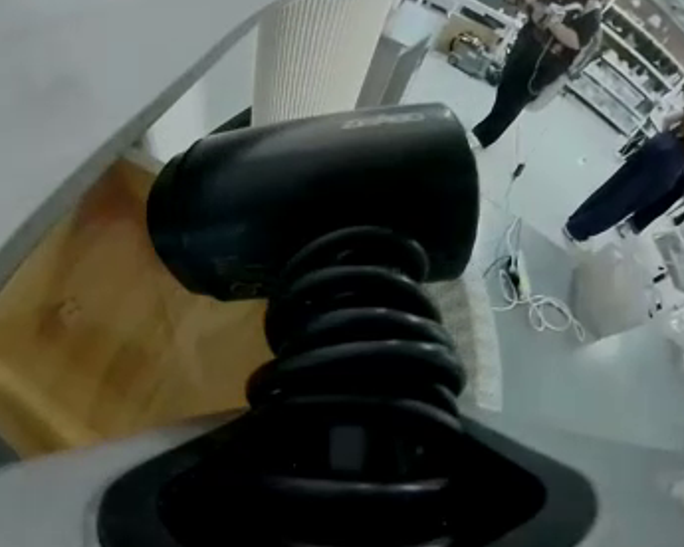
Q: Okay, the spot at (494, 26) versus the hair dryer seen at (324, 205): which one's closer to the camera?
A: The hair dryer seen at (324, 205).
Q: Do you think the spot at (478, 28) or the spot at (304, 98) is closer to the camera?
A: The spot at (304, 98).
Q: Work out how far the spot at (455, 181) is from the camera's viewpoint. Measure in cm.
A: 9.9cm.
